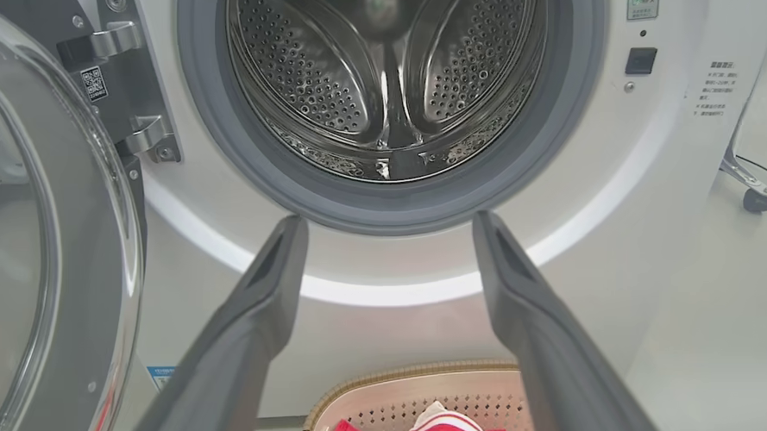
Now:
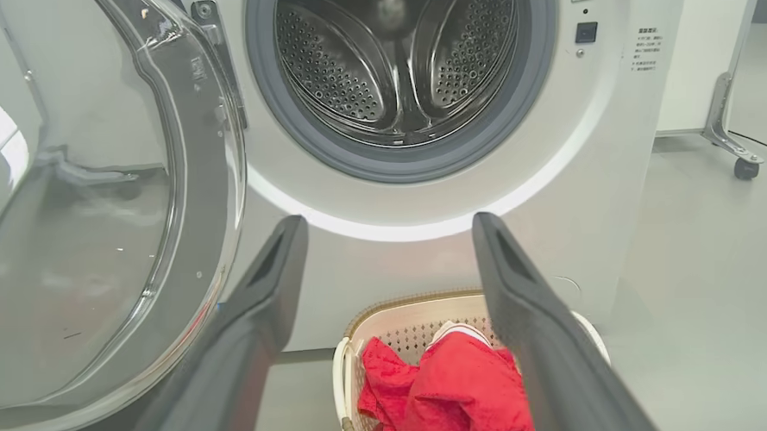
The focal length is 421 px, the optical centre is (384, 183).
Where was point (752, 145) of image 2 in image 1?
[762, 173]
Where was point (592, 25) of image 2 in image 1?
[649, 52]
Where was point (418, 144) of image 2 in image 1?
[408, 178]
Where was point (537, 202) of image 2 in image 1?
[554, 266]
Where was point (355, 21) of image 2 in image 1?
[338, 16]
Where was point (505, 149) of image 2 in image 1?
[519, 200]
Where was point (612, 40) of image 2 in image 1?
[674, 73]
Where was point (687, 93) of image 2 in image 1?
hidden
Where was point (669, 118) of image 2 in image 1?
hidden
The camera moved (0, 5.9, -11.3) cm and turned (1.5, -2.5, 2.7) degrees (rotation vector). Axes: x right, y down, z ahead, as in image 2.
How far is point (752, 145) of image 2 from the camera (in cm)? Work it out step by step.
Same point in image 1: (762, 173)
Lens distortion: too large to triangulate
Estimated depth ≈ 116.5 cm
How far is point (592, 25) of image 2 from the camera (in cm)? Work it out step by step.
Same point in image 1: (649, 52)
Lens distortion: small
With the camera's turn undone = (649, 52) rotated by (-1.5, 2.5, -2.7) degrees = (667, 47)
Disparity in x = 667 - 592 = 75 px
Pixels from centre = 667 - 384 = 283 px
Depth = (focal length × move right - pixels from centre × move ahead) / disparity = (421 × 0 - 283 × (-11.3)) / 75 = (0 - (-3197.9)) / 75 = 3197.9 / 75 = 42.6 cm
